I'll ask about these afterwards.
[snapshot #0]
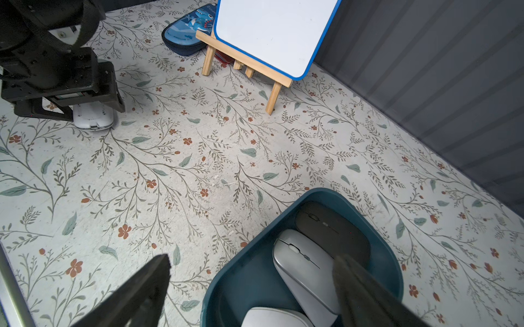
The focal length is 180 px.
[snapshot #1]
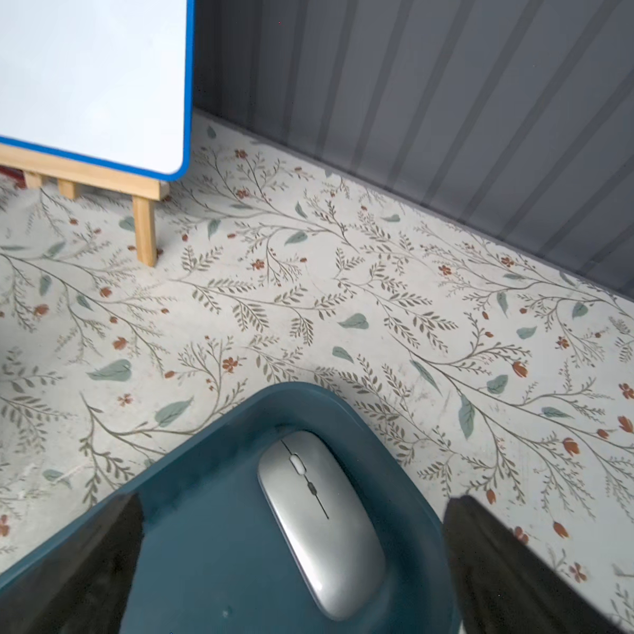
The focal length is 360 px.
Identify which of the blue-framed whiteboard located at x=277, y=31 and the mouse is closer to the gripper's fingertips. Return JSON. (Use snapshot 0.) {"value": "mouse"}
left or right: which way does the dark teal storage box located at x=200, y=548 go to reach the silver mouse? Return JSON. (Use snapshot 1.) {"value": "right"}
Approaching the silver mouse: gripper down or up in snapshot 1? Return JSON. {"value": "down"}
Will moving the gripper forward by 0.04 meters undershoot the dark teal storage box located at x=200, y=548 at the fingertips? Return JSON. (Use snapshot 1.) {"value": true}
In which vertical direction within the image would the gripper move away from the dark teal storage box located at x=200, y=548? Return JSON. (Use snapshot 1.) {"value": "up"}
